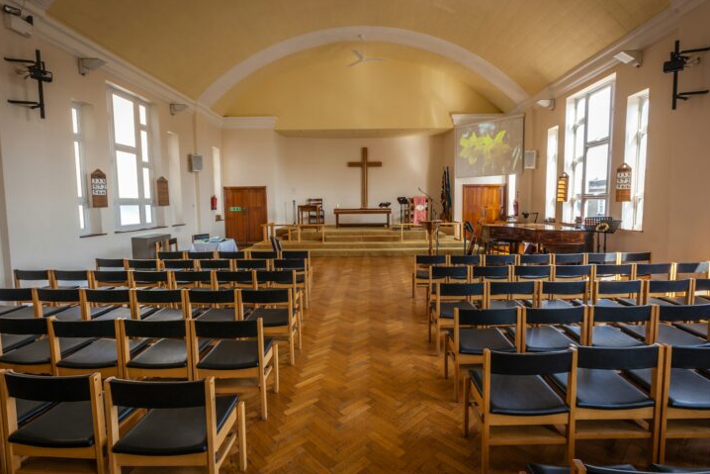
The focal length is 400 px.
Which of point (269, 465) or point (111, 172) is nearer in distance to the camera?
point (269, 465)

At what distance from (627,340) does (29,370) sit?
3.68 meters

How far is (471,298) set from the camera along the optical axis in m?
3.94

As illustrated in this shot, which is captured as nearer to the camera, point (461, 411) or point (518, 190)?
point (461, 411)

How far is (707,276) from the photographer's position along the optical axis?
3.80 m

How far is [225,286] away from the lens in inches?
186

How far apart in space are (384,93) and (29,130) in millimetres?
8288

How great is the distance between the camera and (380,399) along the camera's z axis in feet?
8.86

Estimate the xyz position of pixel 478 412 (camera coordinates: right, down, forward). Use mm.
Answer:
(661, 936, 2108)

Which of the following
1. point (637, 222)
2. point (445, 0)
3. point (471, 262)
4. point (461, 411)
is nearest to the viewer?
point (461, 411)

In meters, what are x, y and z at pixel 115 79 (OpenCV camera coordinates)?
(-3.89, -2.56, 6.58)

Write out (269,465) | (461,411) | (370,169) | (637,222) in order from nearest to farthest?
(269,465), (461,411), (637,222), (370,169)

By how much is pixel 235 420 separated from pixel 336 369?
1278mm

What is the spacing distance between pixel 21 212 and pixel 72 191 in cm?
89

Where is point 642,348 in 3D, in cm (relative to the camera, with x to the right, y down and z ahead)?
(122, 48, 165)

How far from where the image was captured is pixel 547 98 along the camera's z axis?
8253 mm

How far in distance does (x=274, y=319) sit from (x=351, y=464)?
4.57 ft

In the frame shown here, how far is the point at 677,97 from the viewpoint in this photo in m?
4.51

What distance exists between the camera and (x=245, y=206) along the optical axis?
460 inches

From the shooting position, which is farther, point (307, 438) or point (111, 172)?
point (111, 172)

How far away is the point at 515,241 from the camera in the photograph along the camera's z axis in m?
6.79

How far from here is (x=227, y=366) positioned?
232cm

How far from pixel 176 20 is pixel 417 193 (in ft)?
27.7
